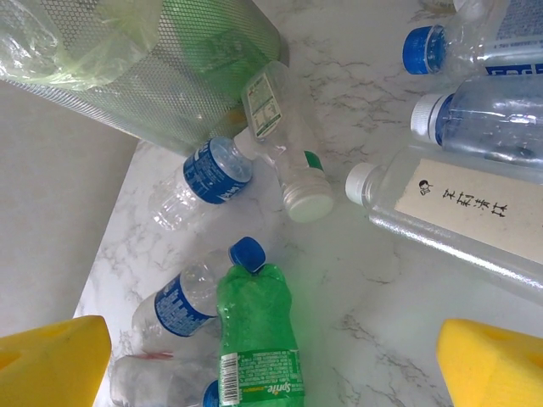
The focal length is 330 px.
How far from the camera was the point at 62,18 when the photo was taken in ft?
0.821

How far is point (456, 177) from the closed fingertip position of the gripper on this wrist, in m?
0.132

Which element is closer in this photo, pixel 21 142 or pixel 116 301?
pixel 116 301

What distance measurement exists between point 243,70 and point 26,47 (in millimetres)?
190

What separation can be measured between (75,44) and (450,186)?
0.961 feet

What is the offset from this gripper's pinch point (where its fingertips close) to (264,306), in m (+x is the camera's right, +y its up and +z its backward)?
(-0.006, -0.039, -0.156)

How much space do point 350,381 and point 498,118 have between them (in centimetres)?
18.8

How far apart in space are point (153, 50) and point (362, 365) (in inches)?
12.03

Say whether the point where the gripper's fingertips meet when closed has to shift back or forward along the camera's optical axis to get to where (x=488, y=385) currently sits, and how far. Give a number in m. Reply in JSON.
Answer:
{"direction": "back", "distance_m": 0.019}

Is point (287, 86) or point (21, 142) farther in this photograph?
point (21, 142)

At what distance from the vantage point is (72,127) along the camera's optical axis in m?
0.661

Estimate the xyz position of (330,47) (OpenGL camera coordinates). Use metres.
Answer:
(0.065, 0.175, -0.365)

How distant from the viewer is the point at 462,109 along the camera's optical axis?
187 millimetres

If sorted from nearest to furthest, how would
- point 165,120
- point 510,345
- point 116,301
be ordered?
1. point 510,345
2. point 165,120
3. point 116,301

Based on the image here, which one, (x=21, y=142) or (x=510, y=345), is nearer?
(x=510, y=345)

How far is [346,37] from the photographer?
0.352m

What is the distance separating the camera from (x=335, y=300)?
0.847 feet

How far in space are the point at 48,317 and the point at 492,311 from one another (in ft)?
2.400

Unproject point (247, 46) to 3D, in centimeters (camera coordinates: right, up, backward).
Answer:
(-2.5, 17.0, -35.2)

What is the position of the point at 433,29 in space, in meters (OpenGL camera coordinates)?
(0.114, 0.124, -0.231)

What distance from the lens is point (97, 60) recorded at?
0.913ft

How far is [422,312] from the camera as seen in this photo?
213 mm

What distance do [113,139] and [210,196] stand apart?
0.470 metres

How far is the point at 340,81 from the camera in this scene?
335mm

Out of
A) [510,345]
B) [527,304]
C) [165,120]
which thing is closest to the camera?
[510,345]

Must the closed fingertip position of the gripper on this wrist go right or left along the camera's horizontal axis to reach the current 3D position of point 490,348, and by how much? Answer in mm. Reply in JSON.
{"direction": "right", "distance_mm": 48}

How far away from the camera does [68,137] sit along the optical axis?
65.6 cm
